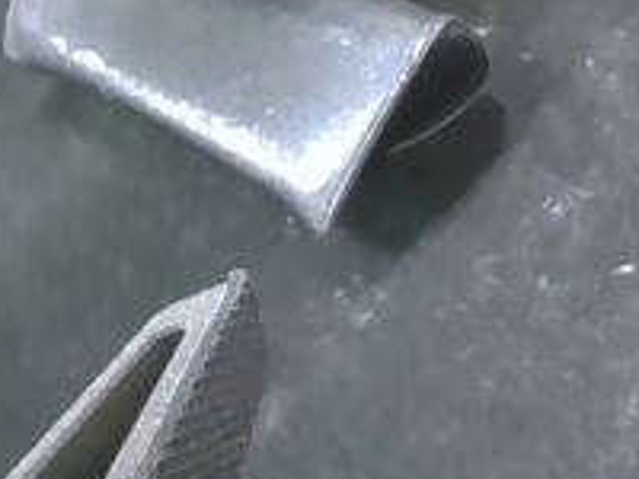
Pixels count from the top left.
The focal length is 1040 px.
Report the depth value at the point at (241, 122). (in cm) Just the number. 32.0
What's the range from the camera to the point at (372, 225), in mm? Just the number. 318
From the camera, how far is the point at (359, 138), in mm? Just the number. 295
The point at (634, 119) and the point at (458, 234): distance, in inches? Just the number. 2.4
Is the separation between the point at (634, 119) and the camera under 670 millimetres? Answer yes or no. yes
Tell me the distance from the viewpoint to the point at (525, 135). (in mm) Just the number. 308
